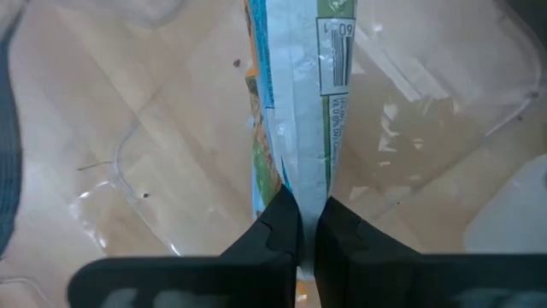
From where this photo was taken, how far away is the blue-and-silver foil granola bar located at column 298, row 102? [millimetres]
74 mm
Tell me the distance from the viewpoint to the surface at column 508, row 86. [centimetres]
13.2 cm
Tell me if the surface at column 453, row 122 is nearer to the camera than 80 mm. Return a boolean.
False
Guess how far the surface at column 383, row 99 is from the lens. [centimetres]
14.6 cm
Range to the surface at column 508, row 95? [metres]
0.132 m
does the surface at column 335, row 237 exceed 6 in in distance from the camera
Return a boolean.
False
